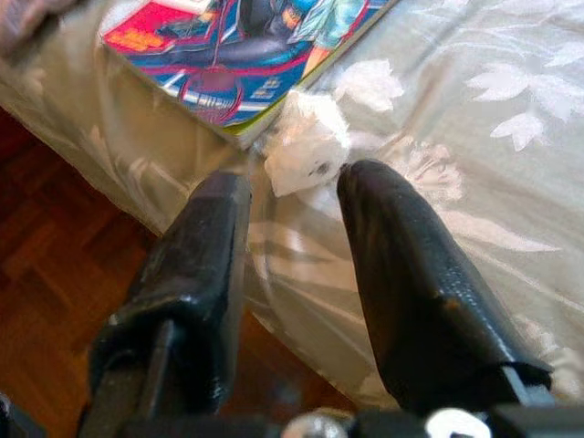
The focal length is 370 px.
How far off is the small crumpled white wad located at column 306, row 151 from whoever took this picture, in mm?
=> The depth is 192 millimeters.
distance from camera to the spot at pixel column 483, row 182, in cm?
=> Looks like 21.2 centimeters.
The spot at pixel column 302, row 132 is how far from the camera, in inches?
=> That's 7.5 inches.
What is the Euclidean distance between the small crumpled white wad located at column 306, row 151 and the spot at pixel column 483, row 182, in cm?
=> 10.7 centimeters or so.
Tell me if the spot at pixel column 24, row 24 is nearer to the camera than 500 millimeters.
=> Yes.
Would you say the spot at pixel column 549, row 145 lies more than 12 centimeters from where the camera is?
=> Yes.
